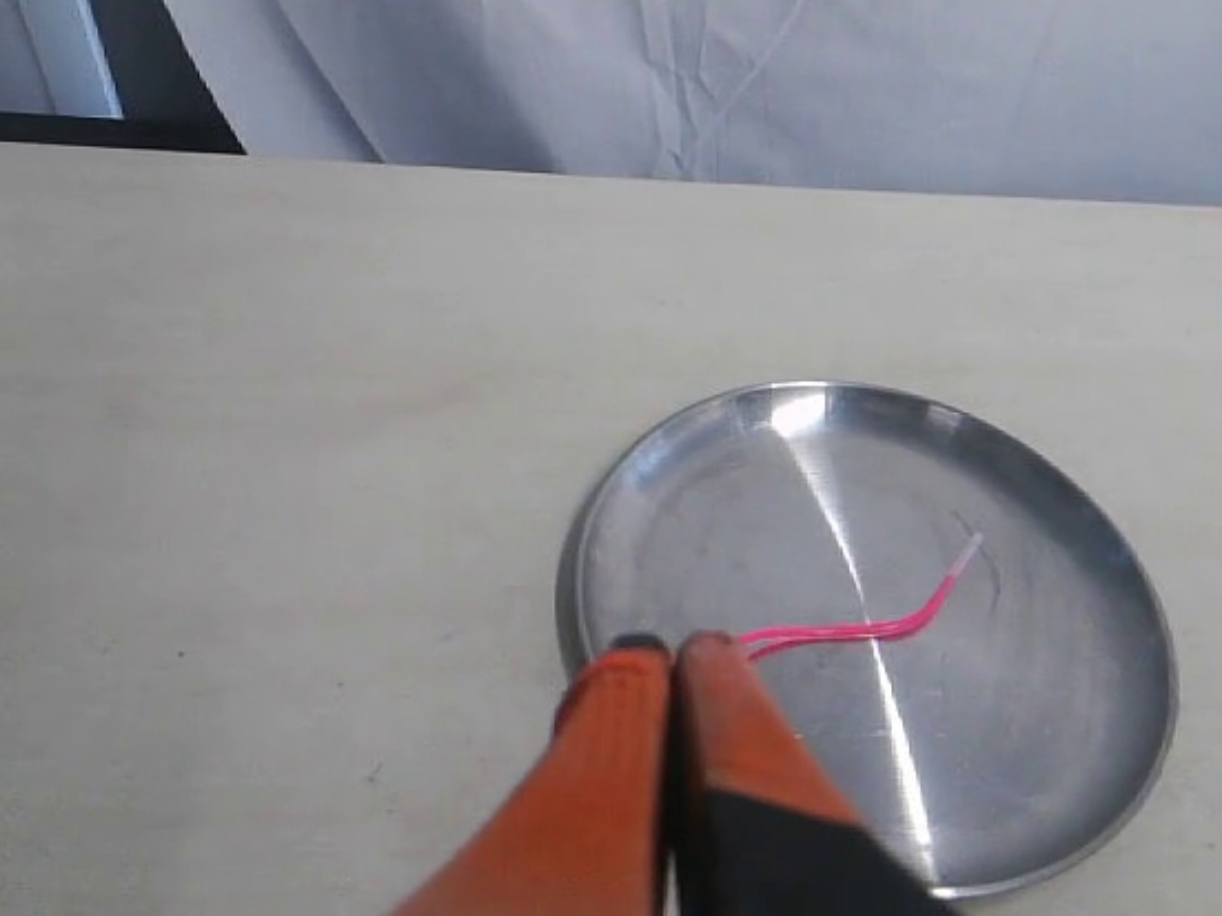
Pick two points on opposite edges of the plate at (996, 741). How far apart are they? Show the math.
Real size ~ 26.2 cm
Opposite edges: (630, 449), (1154, 778)
Size in pixels = sqrt((1154 - 630)**2 + (778 - 449)**2) = 619 px
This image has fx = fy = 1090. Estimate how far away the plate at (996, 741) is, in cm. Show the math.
Depth = focal length * real size / size in pixels = 1090 * 26.2 / 619 = 46.1 cm
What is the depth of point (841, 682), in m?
0.46
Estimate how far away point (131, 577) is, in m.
0.47
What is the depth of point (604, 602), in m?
0.47
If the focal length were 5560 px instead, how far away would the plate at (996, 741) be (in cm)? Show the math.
Depth = focal length * real size / size in pixels = 5560 * 26.2 / 619 = 235.3 cm
